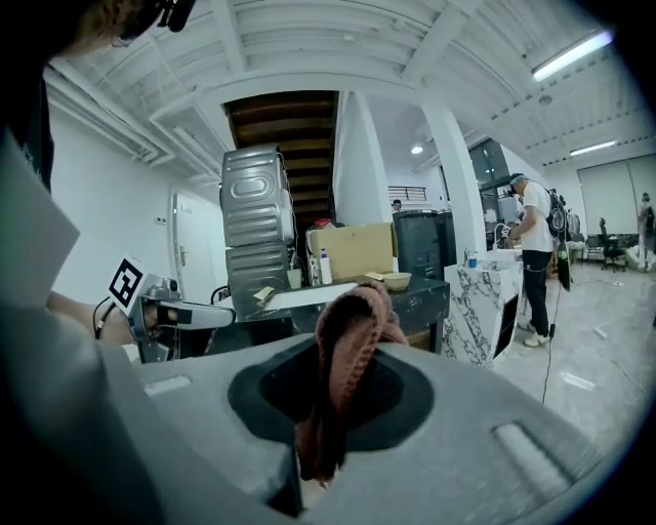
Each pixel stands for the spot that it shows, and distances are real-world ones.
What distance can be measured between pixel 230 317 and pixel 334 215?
113.50 inches

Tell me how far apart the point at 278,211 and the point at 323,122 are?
142.3 cm

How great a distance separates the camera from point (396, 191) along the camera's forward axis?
4489 millimetres

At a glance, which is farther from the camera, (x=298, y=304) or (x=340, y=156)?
(x=340, y=156)

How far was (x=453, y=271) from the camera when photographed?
0.974 metres

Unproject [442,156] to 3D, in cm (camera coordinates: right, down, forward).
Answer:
(121.1, -110.9, 129.8)

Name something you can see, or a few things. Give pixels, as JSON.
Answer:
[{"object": "cloth", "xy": [350, 328]}]

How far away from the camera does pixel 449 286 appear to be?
536 millimetres

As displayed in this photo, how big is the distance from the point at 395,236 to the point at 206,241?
3443 mm

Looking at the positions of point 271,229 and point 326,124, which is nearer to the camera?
point 271,229

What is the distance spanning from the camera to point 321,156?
2035 millimetres

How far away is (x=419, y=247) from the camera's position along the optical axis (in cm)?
140.6

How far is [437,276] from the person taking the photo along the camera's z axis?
4.745 ft

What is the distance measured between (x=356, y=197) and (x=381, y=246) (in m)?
0.965

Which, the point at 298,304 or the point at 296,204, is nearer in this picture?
the point at 298,304

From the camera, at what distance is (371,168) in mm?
1263

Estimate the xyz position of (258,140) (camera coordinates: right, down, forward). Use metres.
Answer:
(-0.934, -1.509, 1.616)

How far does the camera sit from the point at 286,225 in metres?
1.206
